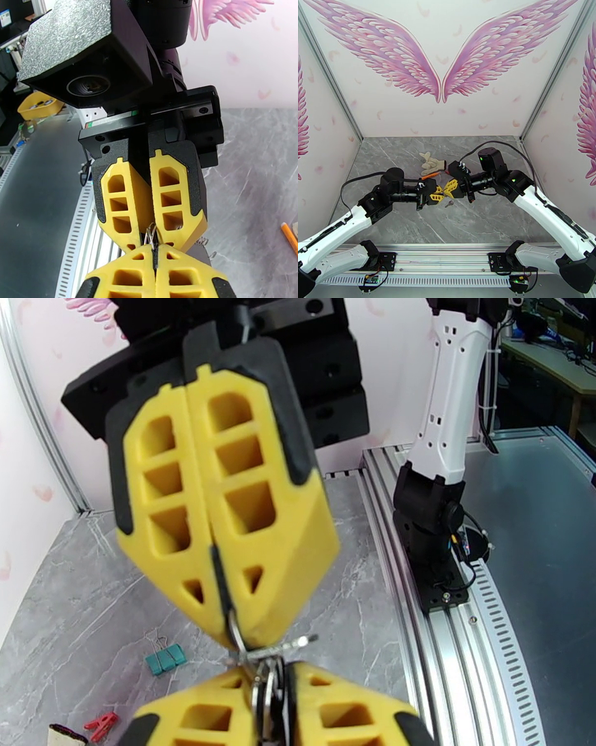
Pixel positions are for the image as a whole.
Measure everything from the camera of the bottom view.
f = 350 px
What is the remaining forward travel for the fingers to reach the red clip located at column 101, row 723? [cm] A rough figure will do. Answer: 10
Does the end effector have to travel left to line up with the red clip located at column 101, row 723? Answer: Yes
